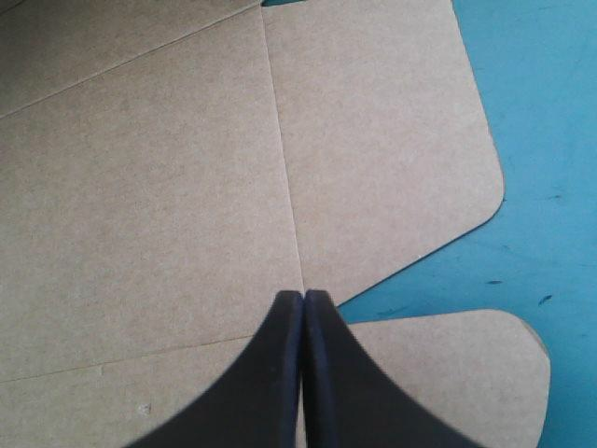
Out of the spot at pixel (583, 34) and the flat sheet at (140, 187), closest to the camera is the spot at pixel (583, 34).
Out of the spot at pixel (353, 69) and the spot at pixel (465, 399), closest to the camera is the spot at pixel (465, 399).
Out of the cover at (476, 173) and the spot at pixel (20, 46), closest to the camera is the cover at (476, 173).
Out of the spot at pixel (357, 163) and the spot at pixel (55, 76), closest to the camera is the spot at pixel (357, 163).
Relative to the camera, the spot at pixel (78, 354) sits at a depth of 26cm.
A straight line from the flat sheet at (140, 187) to the spot at pixel (353, 69) would be 14cm long.
The cover at (476, 173) and the spot at pixel (583, 34) sit about 7cm from each other.
